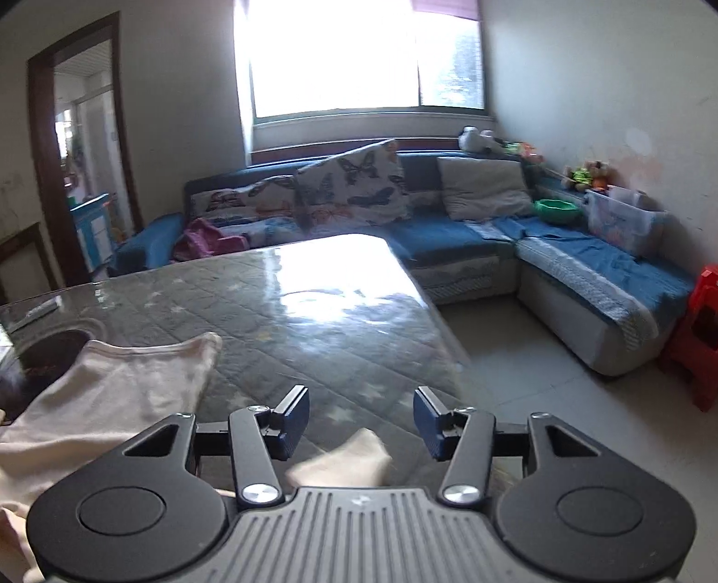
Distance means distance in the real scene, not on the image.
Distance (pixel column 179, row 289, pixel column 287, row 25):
2.67 meters.
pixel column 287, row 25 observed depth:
2.08 meters.
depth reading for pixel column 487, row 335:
1.41 meters.
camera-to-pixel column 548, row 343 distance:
1.31 meters.
